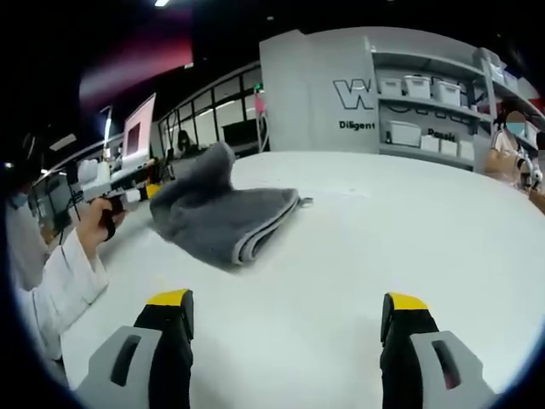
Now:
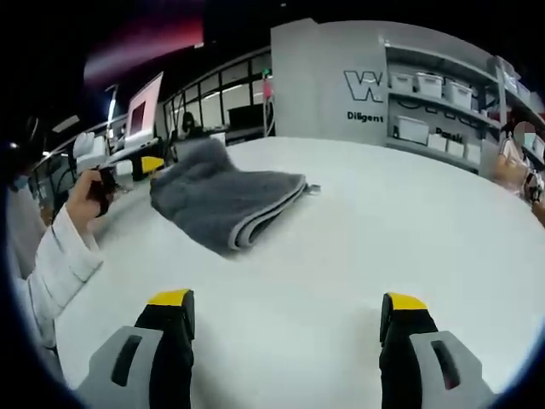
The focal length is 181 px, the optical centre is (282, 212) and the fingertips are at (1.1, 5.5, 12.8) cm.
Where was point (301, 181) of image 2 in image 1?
[294, 195]
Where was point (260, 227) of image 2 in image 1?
[260, 242]
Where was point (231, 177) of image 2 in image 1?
[228, 195]
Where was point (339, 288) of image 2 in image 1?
[337, 298]
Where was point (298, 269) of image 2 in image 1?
[297, 281]
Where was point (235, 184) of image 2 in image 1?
[233, 201]
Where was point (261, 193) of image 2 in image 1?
[258, 209]
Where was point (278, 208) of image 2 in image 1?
[275, 222]
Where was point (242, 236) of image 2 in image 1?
[244, 251]
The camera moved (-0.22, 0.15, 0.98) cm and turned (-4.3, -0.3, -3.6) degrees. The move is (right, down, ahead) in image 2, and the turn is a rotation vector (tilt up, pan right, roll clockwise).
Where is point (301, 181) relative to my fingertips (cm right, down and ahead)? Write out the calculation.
Match in image 1: (294, 195)
Lens distortion: small
Corrected for the turn = (294, 195) rotated by (4.3, 0.3, 3.6) degrees = (297, 182)
Disparity in x = 297 − 301 = -4 px, too small to triangulate
Depth by eye ≈ 26.8 cm
Right of the camera = (x − centre x) × depth / focal length = (301 − 282) × 26.8 / 181 = 2.8 cm
Down from the camera = (y − centre y) × depth / focal length = (181 − 212) × 26.8 / 181 = -4.6 cm
Offset = (right, down, depth) − fingertips = (2.8, -4.6, 26.8) − (1.1, 5.5, 12.8) = (1.7, -10.1, 14.0) cm
Would the fingertips close on that exact spot? no
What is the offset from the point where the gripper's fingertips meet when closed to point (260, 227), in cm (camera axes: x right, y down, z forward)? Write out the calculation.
Match in image 1: (260, 242)
Lens distortion: small
Corrected for the turn = (260, 242) rotated by (4.3, 0.3, 3.6) degrees = (260, 227)
Disparity in x = 260 − 260 = 0 px, too small to triangulate
Depth by eye ≈ 21.8 cm
Right of the camera ≈ -2.8 cm
Down from the camera ≈ 1.9 cm
Offset = (right, down, depth) − fingertips = (-2.8, 1.9, 21.8) − (1.1, 5.5, 12.8) = (-3.9, -3.6, 9.0) cm
Would the fingertips close on that exact spot? no
